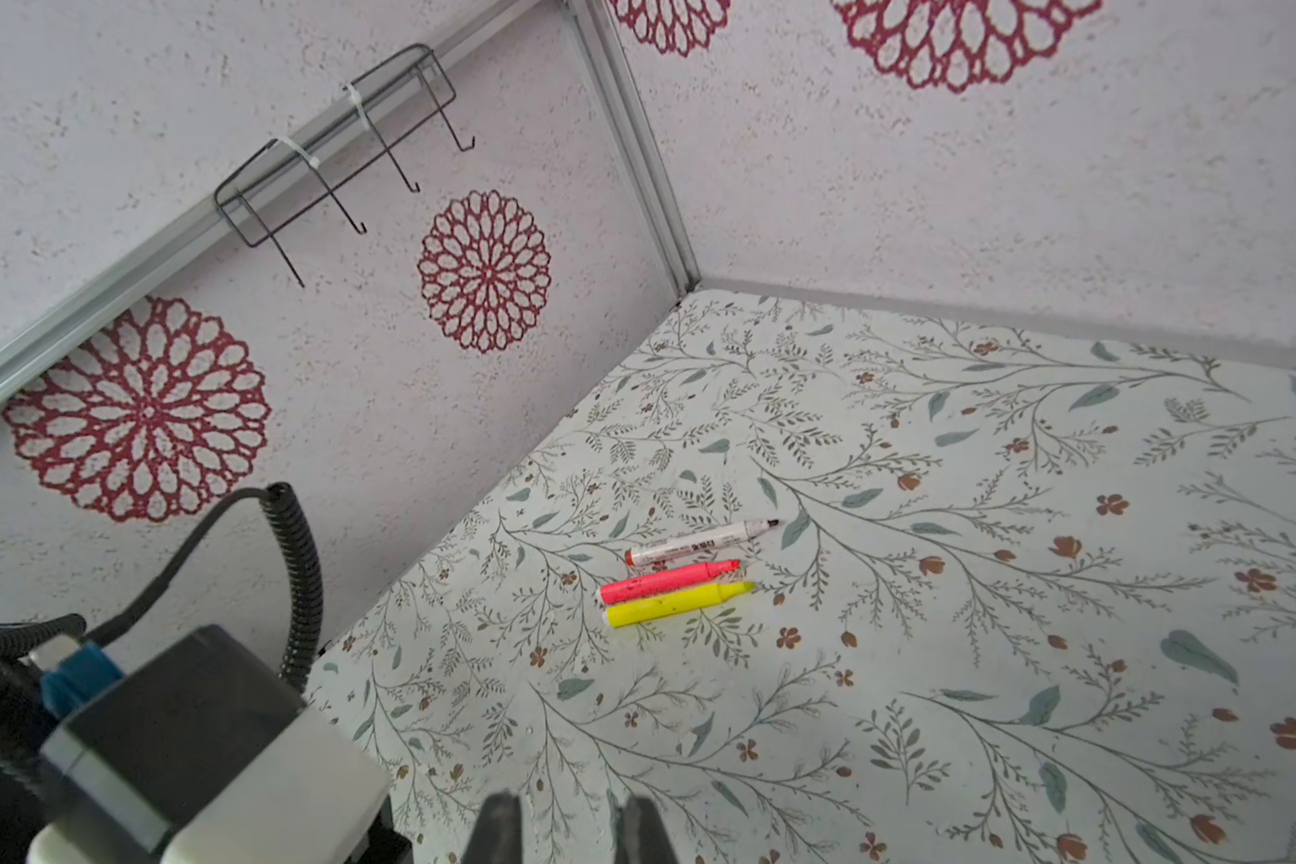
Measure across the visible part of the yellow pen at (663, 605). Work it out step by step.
Actual size: about 11.7 cm
Edges: (607, 619), (752, 585)
Size in pixels = sqrt((752 - 607)^2 + (619 - 585)^2) = 149 px
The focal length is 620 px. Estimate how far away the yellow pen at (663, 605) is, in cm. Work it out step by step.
Distance = focal length * actual size / size in pixels = 620 * 11.7 / 149 = 48.7 cm
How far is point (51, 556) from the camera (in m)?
0.580
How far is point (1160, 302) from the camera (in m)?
0.468
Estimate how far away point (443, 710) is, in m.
0.539
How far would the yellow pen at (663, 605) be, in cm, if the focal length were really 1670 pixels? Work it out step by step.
Distance = focal length * actual size / size in pixels = 1670 * 11.7 / 149 = 131.1 cm
